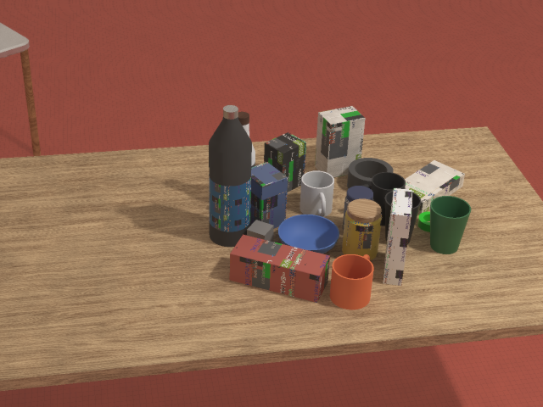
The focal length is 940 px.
Q1. Depth reading at the bottle at [229, 180], in feet?
A1. 6.3

Q2. How far from the camera would you say the box at [433, 183] is, in feet?
A2. 7.2

Q3. Which lies at a shorter distance from the camera: point [296, 267] or point [378, 164]?
A3. point [296, 267]

Q4. How far does the camera sit from the jar at [362, 228], in feet?
A4. 6.3

Q5. Work out which of point [349, 103] and point [377, 176] is closer to the camera.
A5. point [377, 176]

Q6. Depth check: which is nearer the camera, point [514, 62] or point [283, 143]?
A6. point [283, 143]

Q7. camera to point [187, 259] distance pls
In feet, please.
A7. 6.5

